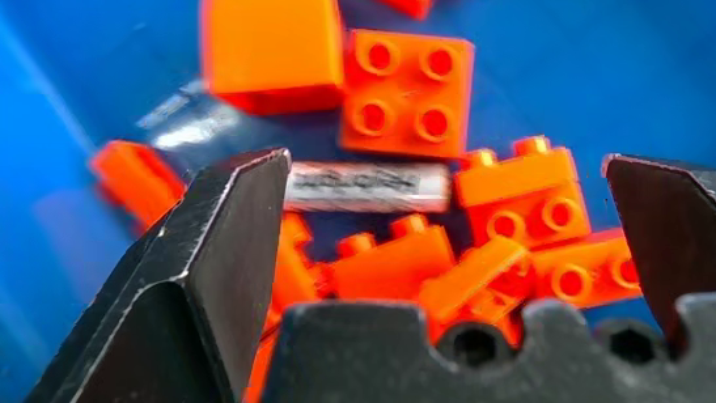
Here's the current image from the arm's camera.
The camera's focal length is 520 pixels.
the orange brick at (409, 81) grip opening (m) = 0.032
